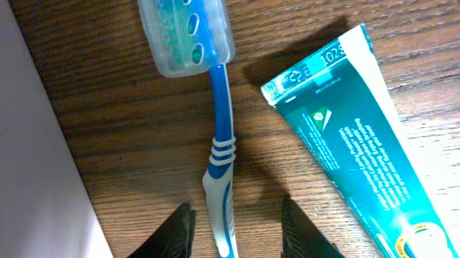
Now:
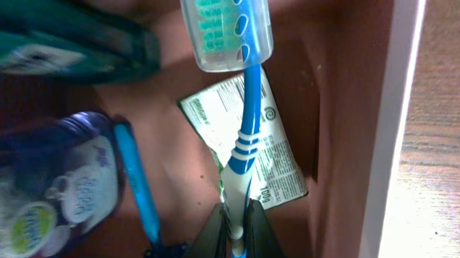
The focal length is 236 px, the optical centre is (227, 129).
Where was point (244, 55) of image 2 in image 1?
moved
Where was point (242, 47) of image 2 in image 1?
moved
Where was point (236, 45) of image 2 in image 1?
moved
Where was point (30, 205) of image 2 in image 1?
out of view
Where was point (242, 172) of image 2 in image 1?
moved
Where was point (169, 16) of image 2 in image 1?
out of view
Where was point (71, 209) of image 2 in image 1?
out of view
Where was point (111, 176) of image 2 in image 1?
out of view
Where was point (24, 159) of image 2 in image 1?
out of view
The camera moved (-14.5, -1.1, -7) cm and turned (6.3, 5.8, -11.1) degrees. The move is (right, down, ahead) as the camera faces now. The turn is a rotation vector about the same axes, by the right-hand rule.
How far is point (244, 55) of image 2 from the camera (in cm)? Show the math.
Match in image 1: it moved, so can't triangulate
Estimated depth ≈ 8.5 cm
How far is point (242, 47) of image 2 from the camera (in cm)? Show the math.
Match in image 1: it moved, so can't triangulate
Estimated depth ≈ 8.5 cm
